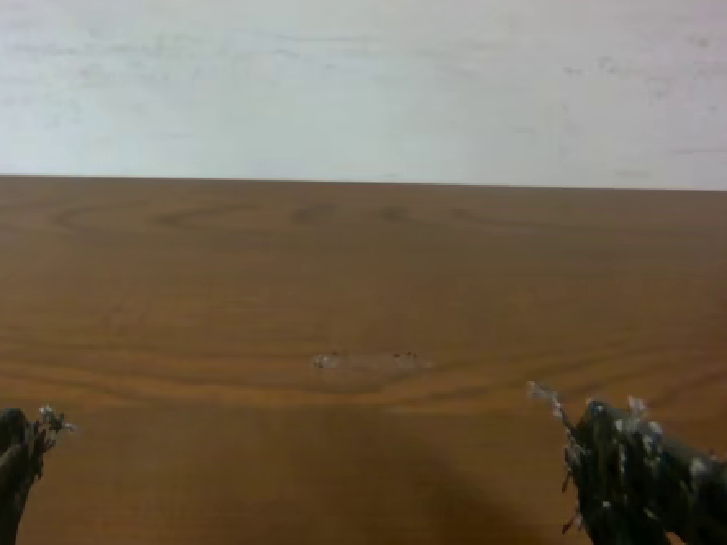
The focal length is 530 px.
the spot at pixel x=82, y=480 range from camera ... 263 mm
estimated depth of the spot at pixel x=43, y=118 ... 544 mm
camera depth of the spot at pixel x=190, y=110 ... 557 mm
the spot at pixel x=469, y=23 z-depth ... 544 mm
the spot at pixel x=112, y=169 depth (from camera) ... 582 mm
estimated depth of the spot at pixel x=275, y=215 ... 537 mm
